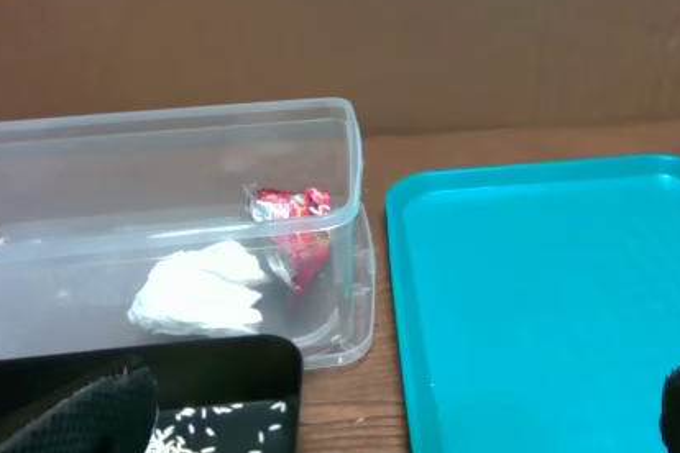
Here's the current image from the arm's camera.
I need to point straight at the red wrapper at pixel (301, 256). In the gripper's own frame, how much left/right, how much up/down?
5.8cm to the left and 8.2cm down.
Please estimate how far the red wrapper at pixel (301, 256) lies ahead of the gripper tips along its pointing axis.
17.1cm.
